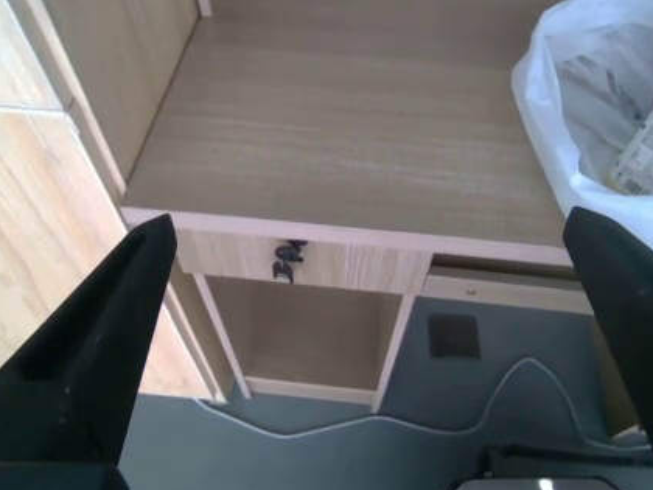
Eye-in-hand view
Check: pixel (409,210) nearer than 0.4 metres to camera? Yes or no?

No.

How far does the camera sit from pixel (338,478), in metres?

1.016 metres.

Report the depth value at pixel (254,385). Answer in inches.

41.3 inches.

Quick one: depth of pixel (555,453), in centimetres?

104.7 centimetres.

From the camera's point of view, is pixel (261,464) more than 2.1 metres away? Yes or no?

No.

